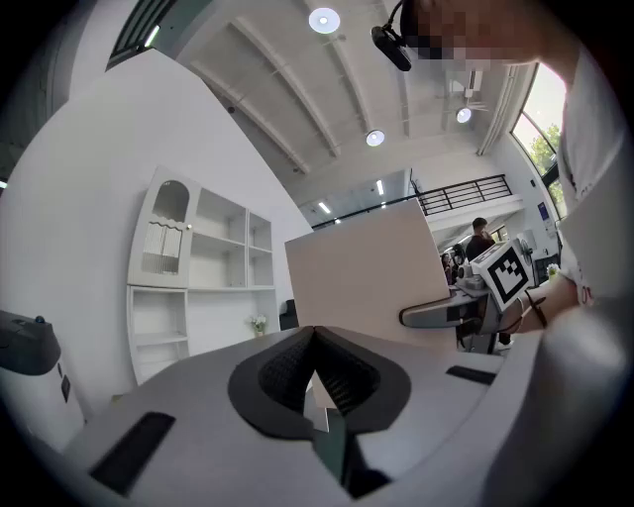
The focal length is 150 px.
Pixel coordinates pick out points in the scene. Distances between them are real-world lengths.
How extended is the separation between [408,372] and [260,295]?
1.37 metres

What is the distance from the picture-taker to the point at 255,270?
1.30 metres

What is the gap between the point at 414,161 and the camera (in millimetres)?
4380

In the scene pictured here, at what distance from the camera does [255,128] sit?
11.404 feet

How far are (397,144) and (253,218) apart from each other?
250.45 inches

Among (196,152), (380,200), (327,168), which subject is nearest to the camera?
(196,152)

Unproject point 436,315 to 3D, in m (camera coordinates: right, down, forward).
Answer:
(0.140, 0.073, 0.141)

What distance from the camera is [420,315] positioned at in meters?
0.15

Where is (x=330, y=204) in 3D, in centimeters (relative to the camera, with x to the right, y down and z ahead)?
(59.2, -224.2, 656.6)

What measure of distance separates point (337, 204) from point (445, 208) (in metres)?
4.33

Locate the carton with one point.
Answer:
(371, 272)

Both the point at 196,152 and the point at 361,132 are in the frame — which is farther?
the point at 361,132

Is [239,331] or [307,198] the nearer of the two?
[239,331]

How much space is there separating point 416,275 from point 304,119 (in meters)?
5.40

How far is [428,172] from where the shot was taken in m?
4.27

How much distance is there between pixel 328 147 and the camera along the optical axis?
15.497 ft

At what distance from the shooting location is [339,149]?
4875 millimetres

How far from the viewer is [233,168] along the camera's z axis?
1307 mm
